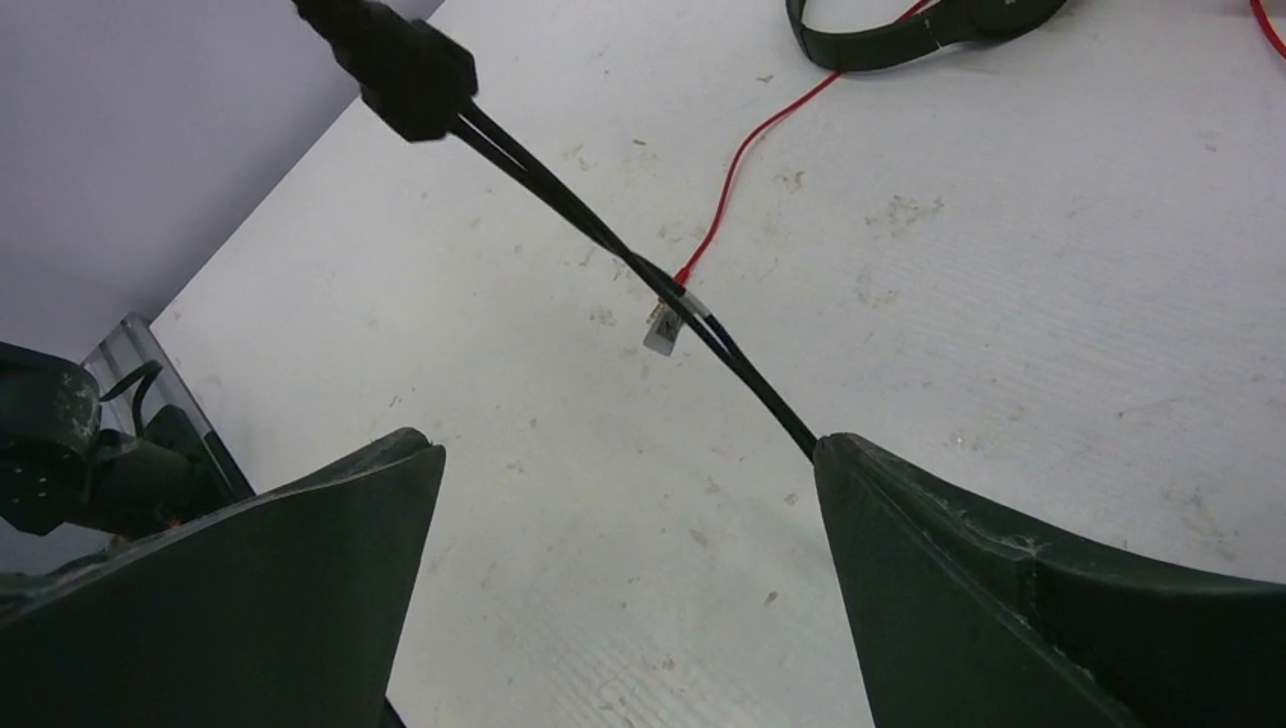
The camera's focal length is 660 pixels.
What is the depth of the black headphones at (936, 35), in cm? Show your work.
Actual size ≈ 12.4 cm
Endpoints: (795, 35), (1018, 35)
Size in pixels = 1018 - 795 = 223 px
Depth = focal length × actual size / size in pixels = 660 × 12.4 / 223 = 36.7 cm
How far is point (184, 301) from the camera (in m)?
0.629
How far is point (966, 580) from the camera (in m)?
0.087
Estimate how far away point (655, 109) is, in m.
0.462
